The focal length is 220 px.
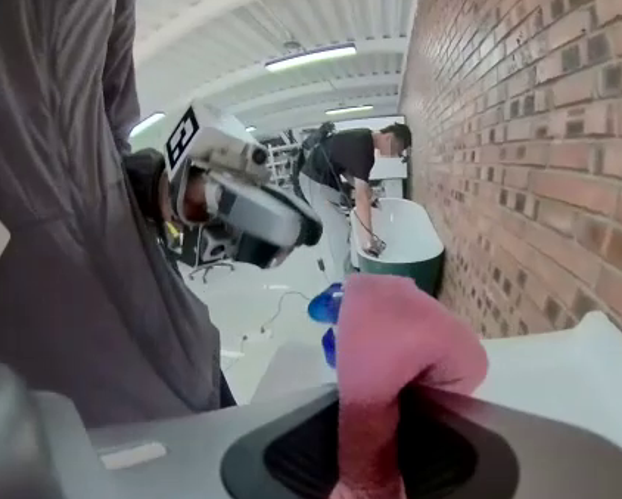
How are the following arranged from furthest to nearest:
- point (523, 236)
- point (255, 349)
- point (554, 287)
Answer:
point (255, 349), point (523, 236), point (554, 287)

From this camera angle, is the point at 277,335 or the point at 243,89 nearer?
the point at 277,335

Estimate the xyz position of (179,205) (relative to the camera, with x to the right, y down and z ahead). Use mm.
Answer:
(-119, -40, 198)

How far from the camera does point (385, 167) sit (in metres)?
3.158

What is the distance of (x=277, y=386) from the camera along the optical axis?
0.857 ft

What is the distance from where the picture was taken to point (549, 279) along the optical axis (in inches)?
11.15

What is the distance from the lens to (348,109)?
17.141 ft

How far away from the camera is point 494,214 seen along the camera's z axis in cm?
54.1

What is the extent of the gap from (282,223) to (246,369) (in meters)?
1.533

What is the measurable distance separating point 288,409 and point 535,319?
56.9cm

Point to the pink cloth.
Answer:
(401, 334)

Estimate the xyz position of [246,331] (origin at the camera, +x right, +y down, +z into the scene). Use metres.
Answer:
(-0.540, 0.647, 1.768)

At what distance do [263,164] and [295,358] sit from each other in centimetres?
25.2

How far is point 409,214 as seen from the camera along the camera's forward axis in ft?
6.171

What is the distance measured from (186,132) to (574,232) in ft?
1.843

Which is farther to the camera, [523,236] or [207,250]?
[523,236]

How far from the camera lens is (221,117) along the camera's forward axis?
0.768ft

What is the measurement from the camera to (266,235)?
179 millimetres
